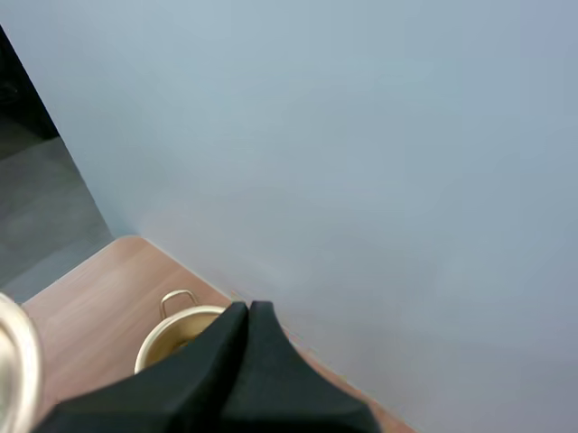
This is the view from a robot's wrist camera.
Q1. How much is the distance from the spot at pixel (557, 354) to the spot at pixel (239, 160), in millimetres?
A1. ~323 mm

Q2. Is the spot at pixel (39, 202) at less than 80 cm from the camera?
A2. no

